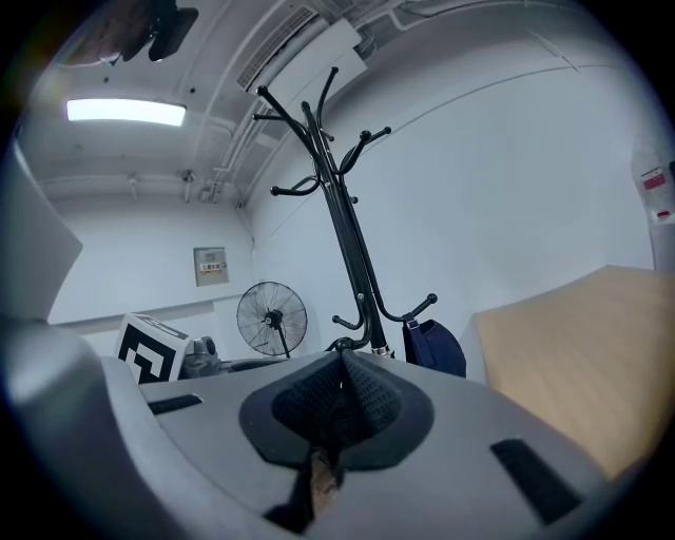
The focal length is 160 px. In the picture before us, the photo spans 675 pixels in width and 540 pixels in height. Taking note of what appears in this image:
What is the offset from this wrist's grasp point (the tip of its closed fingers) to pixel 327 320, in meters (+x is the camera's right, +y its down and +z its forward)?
(-0.115, 0.443, 1.495)

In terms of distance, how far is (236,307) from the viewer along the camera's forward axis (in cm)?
213.7

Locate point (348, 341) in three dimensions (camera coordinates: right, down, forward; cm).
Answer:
(1.2, 8.9, 19.7)

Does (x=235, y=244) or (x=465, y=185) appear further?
(x=235, y=244)

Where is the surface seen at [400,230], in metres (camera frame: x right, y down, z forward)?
(0.439, -0.298, 1.102)

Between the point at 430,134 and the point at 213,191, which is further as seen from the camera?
the point at 213,191

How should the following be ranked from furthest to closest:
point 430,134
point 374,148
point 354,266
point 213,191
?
point 213,191 > point 374,148 > point 430,134 > point 354,266

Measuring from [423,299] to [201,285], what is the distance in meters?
2.598

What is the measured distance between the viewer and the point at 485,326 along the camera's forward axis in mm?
662

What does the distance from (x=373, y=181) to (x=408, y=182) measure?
0.288 metres

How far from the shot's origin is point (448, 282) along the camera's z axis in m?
0.925

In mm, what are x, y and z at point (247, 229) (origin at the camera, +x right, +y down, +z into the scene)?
(-1592, -731, 2516)

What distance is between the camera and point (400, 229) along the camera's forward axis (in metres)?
1.102

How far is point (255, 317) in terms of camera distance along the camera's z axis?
1.681 m

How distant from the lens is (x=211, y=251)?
6.590ft

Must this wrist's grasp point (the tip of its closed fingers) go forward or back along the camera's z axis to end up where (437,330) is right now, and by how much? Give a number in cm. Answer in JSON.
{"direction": "forward", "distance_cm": 18.5}

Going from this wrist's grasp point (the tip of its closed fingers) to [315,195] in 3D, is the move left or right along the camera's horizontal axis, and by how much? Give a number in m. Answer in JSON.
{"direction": "left", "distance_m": 0.239}

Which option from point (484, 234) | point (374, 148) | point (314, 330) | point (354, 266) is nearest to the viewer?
point (354, 266)

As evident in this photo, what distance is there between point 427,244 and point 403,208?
1.024 feet

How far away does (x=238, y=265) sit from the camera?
2.284 metres

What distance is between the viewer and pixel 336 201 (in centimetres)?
33.8

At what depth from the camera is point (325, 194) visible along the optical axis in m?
0.352

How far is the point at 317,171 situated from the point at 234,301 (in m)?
2.439

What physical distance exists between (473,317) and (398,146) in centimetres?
136.0

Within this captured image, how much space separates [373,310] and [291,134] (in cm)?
244.4

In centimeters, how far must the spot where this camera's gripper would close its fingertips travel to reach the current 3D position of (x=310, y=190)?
36.3

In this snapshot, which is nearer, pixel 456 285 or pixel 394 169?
pixel 456 285
